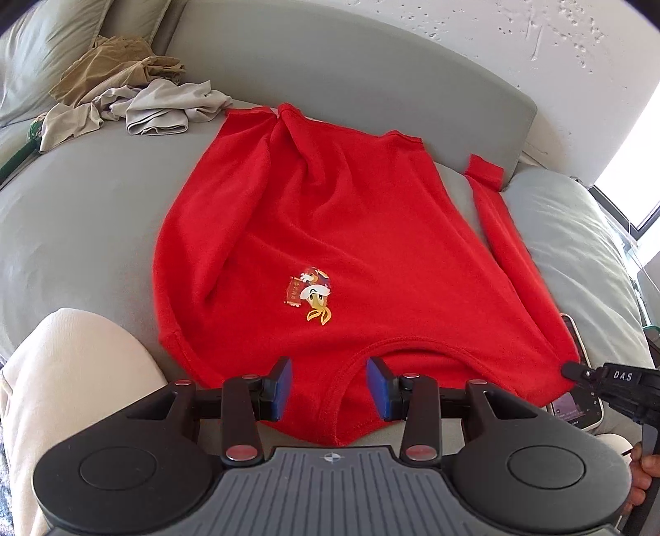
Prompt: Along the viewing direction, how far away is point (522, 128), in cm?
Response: ~48.6 cm

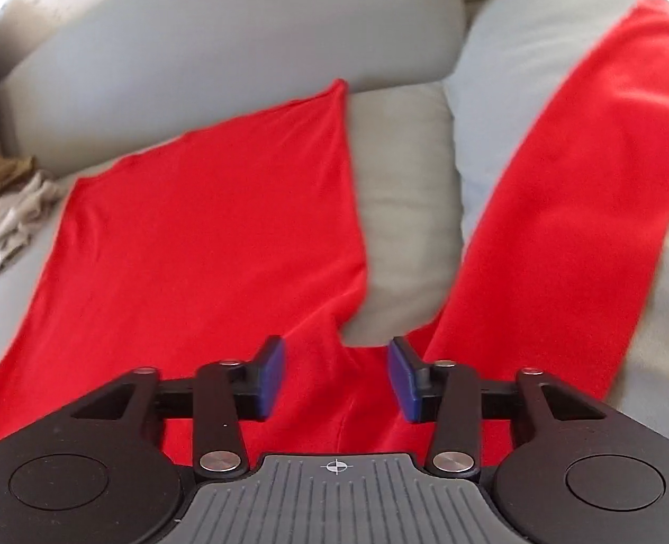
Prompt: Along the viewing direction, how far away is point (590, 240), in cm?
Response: ~15.7 cm

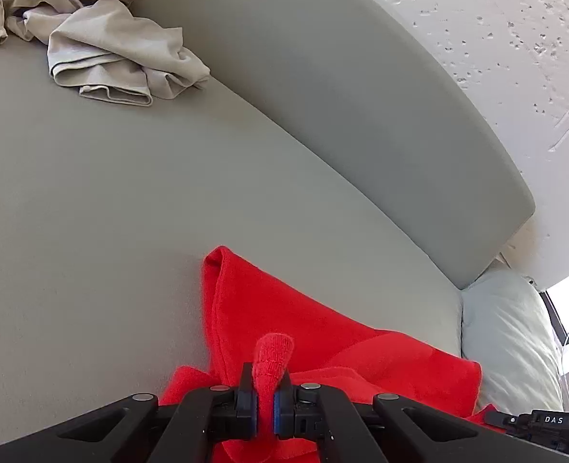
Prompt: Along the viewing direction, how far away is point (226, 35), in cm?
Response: ~45.7 cm

